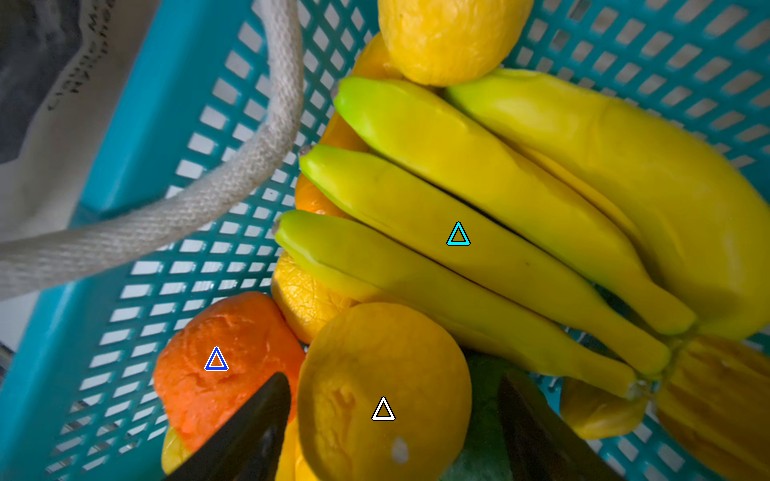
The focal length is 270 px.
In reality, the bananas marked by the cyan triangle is 0.027 meters wide.
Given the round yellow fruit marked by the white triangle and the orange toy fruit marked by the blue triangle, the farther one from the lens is the orange toy fruit.
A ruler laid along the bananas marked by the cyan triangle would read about 0.148 meters.
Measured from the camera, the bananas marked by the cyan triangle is 0.121 meters away.
